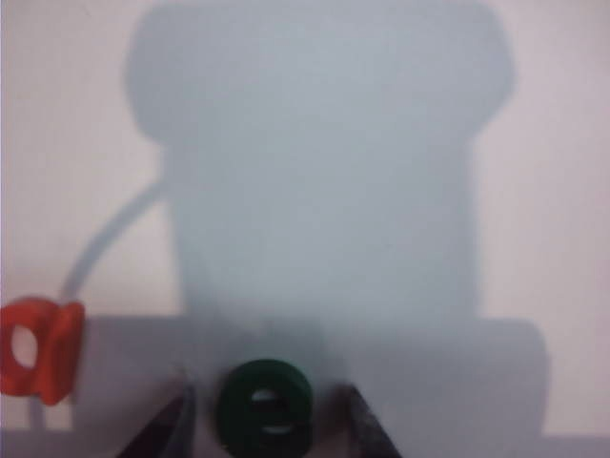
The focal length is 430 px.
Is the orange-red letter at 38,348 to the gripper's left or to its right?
Left, judging by the image.
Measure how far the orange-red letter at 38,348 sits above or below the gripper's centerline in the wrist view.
Target offset 0.9 centimeters up.
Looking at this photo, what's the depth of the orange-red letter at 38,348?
It's 9.6 centimeters away.
